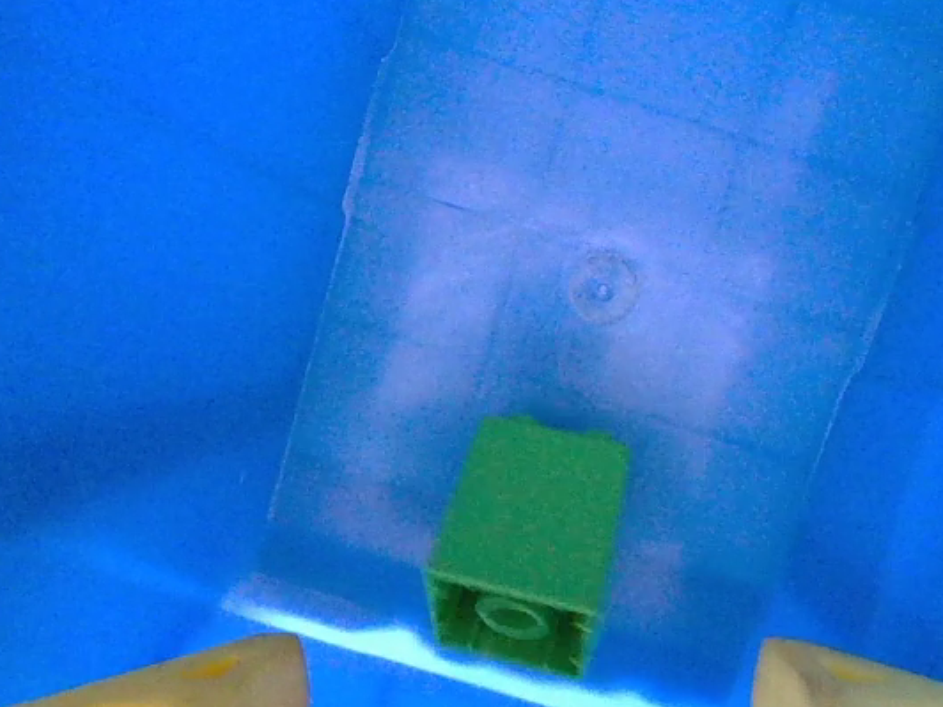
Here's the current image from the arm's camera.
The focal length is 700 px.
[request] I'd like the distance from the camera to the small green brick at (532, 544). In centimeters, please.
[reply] 13.3 centimetres
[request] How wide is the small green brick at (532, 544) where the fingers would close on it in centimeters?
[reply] 3.3 centimetres
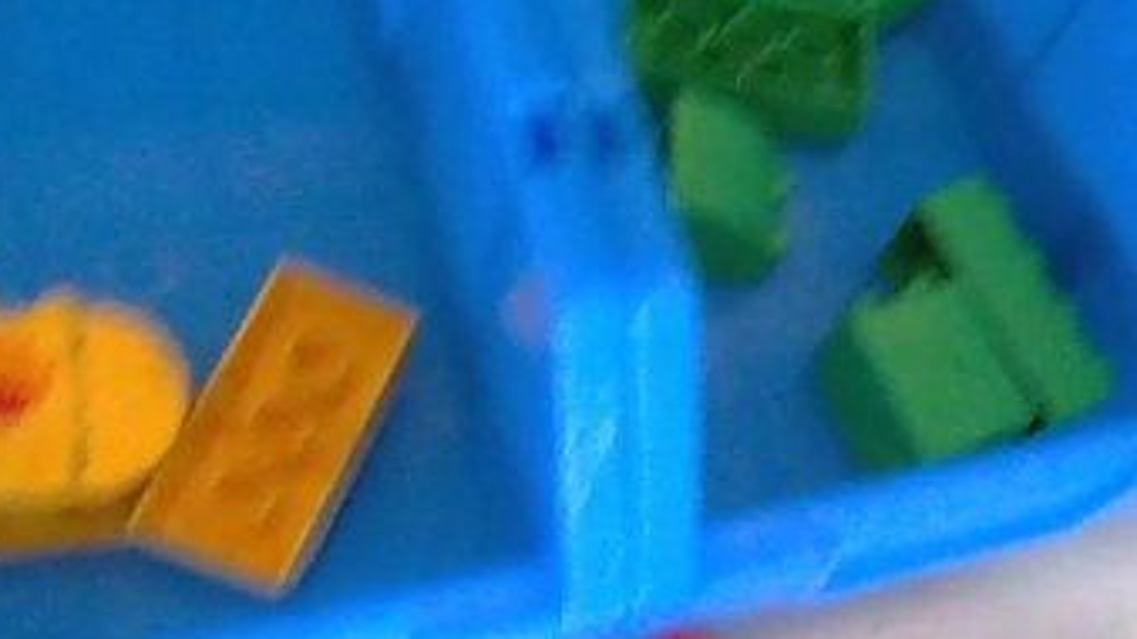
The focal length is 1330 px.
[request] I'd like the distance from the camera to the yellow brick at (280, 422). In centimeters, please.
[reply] 27.0 centimetres
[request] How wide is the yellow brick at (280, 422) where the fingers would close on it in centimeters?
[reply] 3.5 centimetres
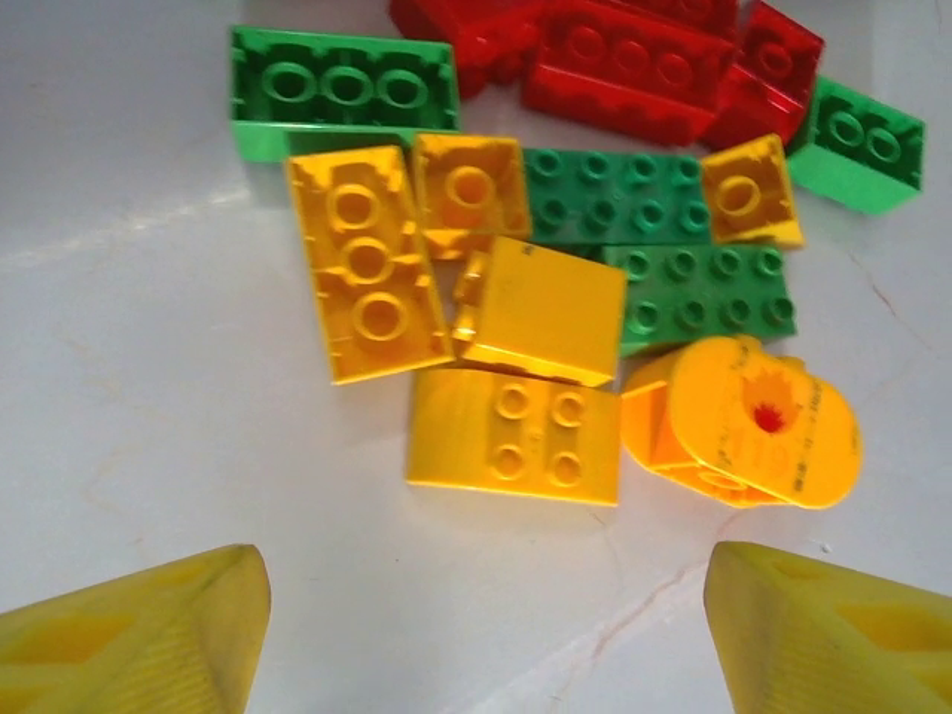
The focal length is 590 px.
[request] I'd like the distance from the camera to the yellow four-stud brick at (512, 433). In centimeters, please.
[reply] 15.7 centimetres
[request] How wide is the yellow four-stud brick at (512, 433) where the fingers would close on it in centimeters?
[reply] 3.2 centimetres
